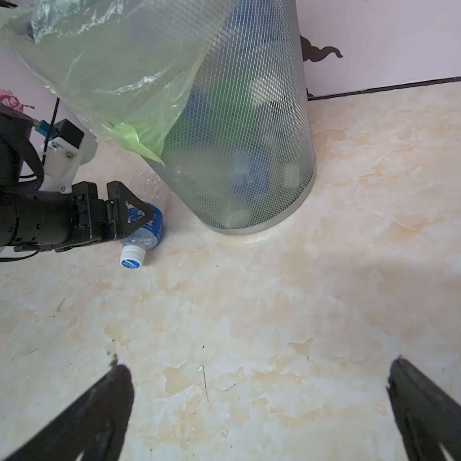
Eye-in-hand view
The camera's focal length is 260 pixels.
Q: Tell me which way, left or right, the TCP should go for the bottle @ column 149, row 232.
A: Left
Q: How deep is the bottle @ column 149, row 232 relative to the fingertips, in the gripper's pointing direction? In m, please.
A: 0.288 metres
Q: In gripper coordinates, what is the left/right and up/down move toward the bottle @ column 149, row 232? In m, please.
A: 0.162 metres to the left and 0.100 metres down
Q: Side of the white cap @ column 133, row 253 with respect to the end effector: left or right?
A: Left
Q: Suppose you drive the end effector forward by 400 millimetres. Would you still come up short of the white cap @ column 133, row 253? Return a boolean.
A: False
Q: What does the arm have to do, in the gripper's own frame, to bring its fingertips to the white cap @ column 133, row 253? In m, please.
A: 0.177 metres to the left, 0.117 metres down and 0.260 metres forward
